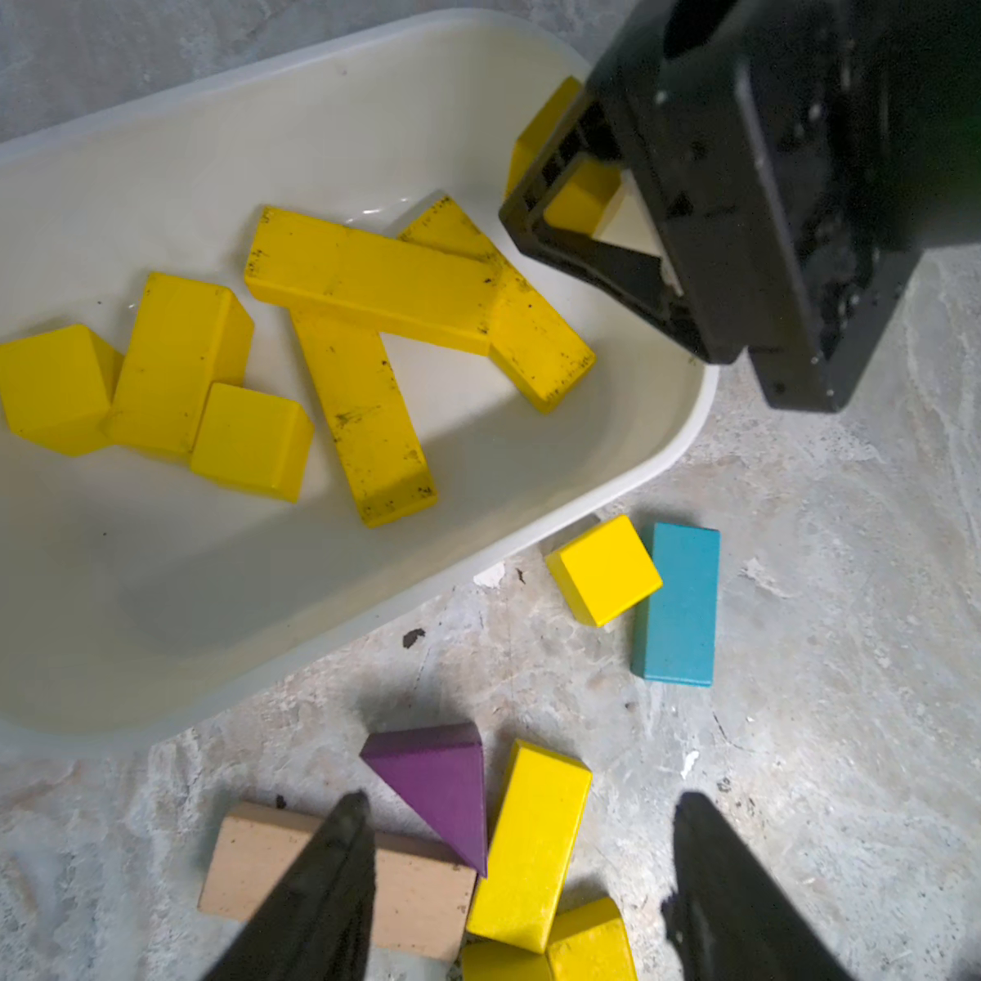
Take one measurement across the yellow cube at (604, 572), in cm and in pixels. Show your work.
Real size ≈ 3.1 cm
Edge pixels: (582, 534), (626, 610)
Size in the image = sqrt((626 - 582)^2 + (610 - 534)^2) = 88 px
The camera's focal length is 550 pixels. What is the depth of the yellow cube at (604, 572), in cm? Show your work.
Distance from the camera = focal length * real size / size in the image = 550 * 3.1 / 88 = 19.4 cm
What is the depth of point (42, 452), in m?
0.199
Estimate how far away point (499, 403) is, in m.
0.234
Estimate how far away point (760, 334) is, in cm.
10.3
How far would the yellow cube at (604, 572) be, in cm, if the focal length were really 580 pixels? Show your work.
Distance from the camera = focal length * real size / size in the image = 580 * 3.1 / 88 = 20.4 cm
